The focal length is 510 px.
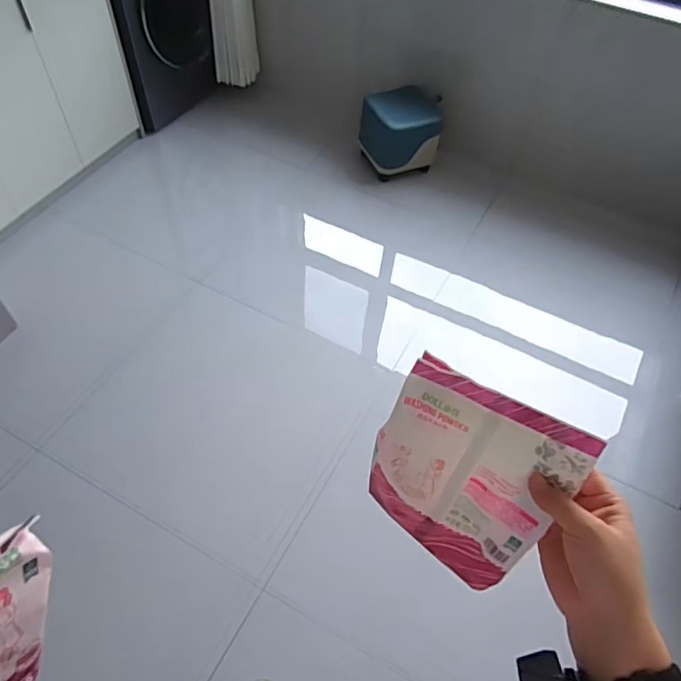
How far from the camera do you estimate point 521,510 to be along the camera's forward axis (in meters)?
0.433

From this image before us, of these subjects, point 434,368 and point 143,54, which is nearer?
point 434,368

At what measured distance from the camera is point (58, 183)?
7.628 feet

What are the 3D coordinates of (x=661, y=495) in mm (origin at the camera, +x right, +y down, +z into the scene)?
(933, 466, 1496)

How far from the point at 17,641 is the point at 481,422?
0.446m

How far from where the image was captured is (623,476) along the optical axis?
171.7 cm

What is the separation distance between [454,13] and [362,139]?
62.9cm

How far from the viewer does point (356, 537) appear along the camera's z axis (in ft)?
5.104

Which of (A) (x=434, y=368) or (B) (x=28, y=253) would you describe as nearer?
(A) (x=434, y=368)

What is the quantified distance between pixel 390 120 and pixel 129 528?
196.4 centimetres

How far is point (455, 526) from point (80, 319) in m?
2.082

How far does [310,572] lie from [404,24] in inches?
93.30

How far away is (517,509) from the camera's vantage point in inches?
17.10

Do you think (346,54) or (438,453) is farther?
(346,54)

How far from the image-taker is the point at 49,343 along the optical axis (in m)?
2.045

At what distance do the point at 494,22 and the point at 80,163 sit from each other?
192.8cm

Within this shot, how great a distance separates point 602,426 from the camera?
2.249 m

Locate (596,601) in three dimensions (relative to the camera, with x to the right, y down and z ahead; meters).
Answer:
(0.183, 0.189, 0.357)

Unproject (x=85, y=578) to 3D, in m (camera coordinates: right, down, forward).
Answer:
(-0.795, 0.751, 1.511)

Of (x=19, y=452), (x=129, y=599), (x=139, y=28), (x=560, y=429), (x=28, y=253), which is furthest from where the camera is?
(x=139, y=28)

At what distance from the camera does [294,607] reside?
1497mm

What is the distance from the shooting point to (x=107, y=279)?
2220 mm

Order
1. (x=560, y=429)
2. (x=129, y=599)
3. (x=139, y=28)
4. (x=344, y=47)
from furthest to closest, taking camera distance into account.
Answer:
(x=344, y=47), (x=139, y=28), (x=129, y=599), (x=560, y=429)
